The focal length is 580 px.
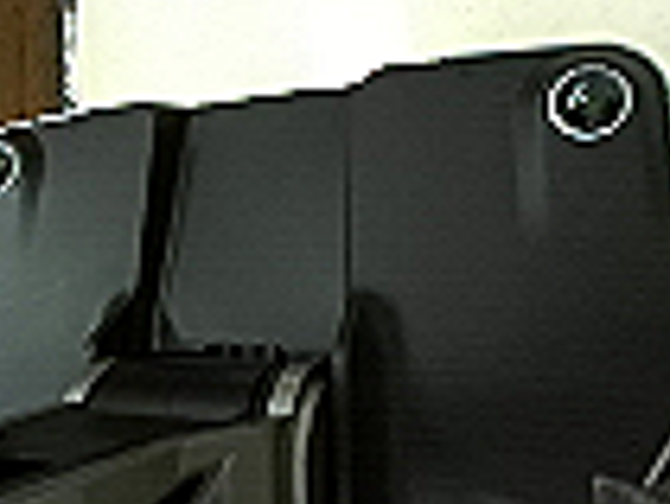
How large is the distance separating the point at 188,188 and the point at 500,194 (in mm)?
286

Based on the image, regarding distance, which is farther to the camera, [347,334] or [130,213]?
[130,213]

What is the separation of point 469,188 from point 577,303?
10.6 centimetres

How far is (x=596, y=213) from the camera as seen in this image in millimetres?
395

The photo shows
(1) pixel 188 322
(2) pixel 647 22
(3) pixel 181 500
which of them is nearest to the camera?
(3) pixel 181 500

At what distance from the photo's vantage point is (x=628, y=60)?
412 mm

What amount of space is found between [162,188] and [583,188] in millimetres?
358

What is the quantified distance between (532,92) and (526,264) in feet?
0.42

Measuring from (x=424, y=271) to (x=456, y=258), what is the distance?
0.02 meters

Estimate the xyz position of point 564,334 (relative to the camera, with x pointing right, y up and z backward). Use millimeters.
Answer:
(150, -54, -382)

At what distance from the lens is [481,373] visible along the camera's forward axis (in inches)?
15.04

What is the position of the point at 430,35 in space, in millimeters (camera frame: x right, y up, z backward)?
(121, 276, -726)

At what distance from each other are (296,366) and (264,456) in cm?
6.7

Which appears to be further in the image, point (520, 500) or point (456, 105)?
point (456, 105)

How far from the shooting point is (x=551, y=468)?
0.36 m

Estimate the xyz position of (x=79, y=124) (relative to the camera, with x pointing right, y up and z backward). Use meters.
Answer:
(-0.252, 0.126, -0.561)

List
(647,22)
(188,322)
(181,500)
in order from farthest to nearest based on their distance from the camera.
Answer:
(647,22)
(188,322)
(181,500)

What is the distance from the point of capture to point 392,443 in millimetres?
374

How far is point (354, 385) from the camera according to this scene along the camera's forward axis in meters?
0.39

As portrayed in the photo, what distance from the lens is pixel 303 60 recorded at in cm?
78.7

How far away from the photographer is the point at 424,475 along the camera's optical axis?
0.37 meters

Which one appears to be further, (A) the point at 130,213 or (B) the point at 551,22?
(B) the point at 551,22

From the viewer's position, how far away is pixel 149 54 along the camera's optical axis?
0.87m
